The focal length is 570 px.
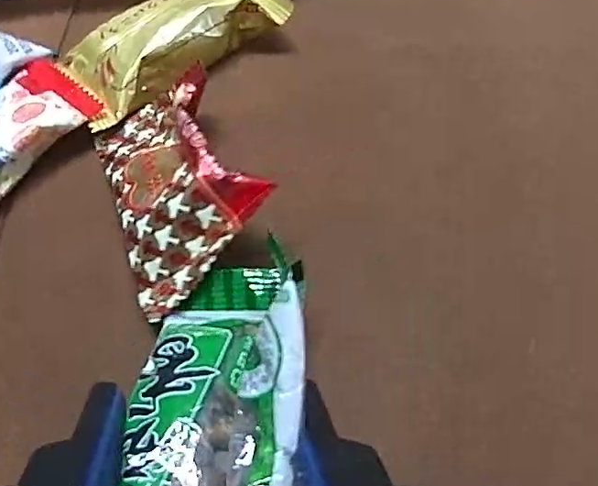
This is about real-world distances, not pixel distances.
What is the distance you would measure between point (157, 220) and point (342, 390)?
62 mm

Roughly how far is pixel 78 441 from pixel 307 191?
0.09 meters

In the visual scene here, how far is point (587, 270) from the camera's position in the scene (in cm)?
14.3

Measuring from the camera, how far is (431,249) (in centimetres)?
14.6

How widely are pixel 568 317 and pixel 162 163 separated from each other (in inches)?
4.55

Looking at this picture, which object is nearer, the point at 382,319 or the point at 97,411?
the point at 97,411

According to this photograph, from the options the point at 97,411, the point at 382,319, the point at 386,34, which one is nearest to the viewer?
the point at 97,411

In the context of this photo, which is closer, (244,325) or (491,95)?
(244,325)

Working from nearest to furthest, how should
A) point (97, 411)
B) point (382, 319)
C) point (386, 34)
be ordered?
point (97, 411)
point (382, 319)
point (386, 34)

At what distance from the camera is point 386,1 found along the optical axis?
0.681ft

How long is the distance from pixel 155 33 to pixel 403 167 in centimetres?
8.9

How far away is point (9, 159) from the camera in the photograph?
0.490 ft

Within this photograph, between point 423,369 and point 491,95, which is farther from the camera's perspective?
point 491,95

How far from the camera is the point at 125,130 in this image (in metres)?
0.16

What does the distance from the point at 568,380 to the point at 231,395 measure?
0.08 meters

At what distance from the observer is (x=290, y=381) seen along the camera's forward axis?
0.11 metres

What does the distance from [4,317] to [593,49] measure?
9.19 inches

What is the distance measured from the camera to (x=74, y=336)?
5.15 inches

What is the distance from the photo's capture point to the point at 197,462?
101mm

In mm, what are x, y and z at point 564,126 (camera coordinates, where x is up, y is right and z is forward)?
(39, 92, 173)

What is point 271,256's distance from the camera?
5.67 inches

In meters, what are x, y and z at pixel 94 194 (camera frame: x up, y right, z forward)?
(0.014, -0.059, 0.154)

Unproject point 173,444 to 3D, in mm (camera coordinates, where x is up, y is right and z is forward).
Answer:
(-40, -24, 104)
